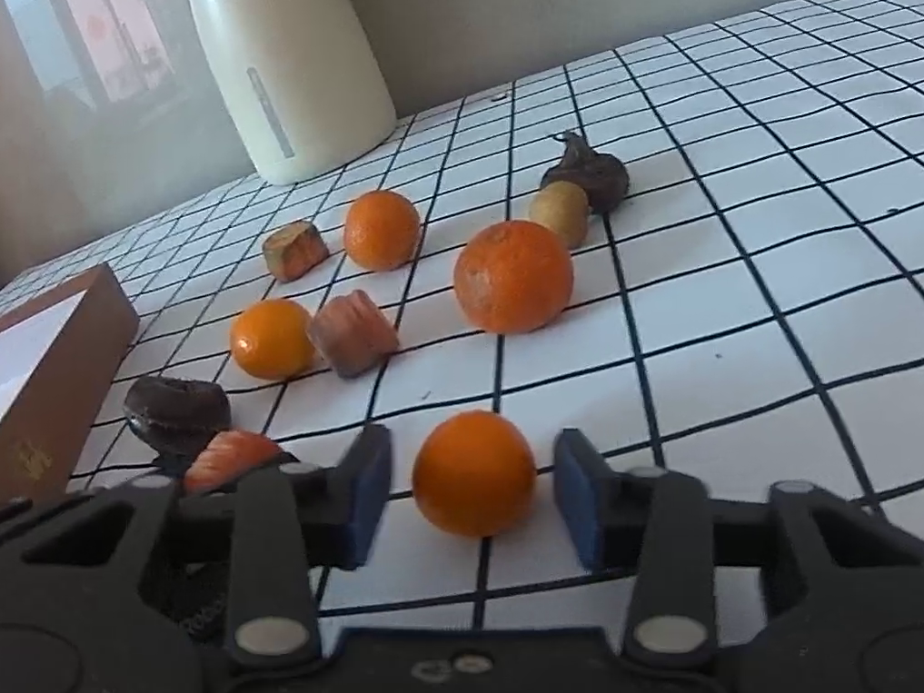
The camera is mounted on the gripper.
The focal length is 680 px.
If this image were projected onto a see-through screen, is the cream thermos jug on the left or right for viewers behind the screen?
right
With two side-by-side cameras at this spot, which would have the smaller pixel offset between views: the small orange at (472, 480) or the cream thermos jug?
the cream thermos jug
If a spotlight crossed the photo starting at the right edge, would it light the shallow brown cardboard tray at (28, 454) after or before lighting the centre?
after
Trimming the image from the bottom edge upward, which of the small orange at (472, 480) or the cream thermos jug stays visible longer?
the cream thermos jug
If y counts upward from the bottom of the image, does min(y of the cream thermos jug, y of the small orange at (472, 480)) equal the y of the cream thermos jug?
no
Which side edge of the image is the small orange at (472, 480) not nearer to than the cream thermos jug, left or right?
left
